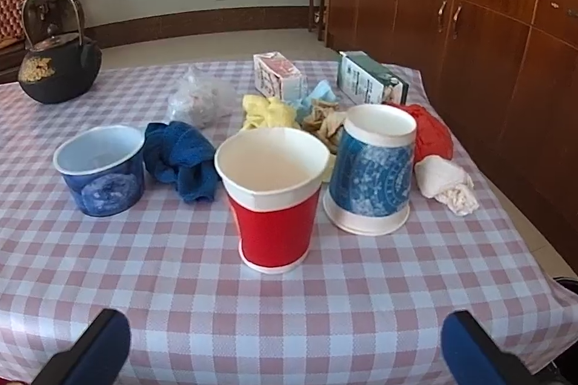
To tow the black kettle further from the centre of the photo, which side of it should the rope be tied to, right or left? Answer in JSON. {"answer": "left"}
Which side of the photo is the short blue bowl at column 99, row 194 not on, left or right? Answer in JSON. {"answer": "right"}
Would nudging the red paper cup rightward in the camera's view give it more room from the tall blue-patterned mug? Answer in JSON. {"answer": "no"}
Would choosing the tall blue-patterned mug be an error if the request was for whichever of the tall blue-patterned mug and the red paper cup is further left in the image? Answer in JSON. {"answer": "yes"}
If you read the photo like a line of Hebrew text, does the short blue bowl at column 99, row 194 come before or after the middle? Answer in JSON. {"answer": "after"}
